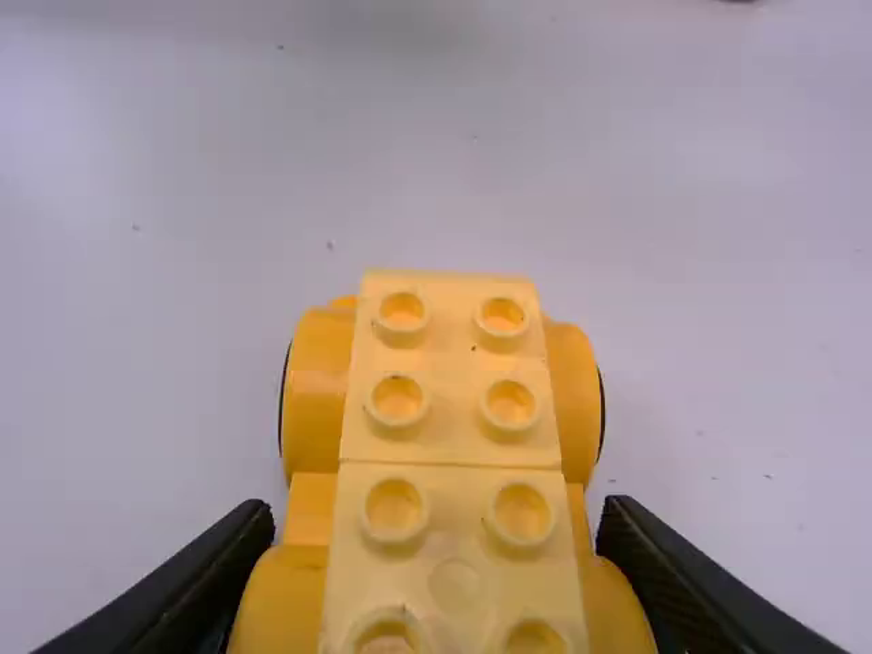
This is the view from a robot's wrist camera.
Tell me the distance from the viewpoint to the block at pixel (453, 559).
A) 6.8 centimetres
B) 10.4 centimetres
C) 4.5 centimetres
A)

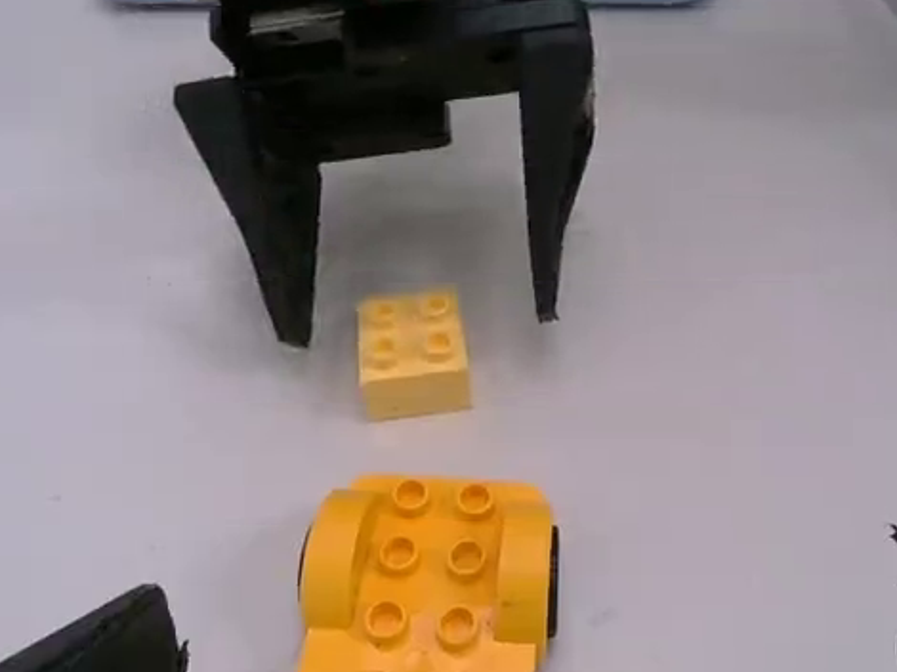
Tell me the distance from the viewpoint to the paler yellow block at pixel (411, 336).
A) 22.9 centimetres
B) 12.0 centimetres
A)

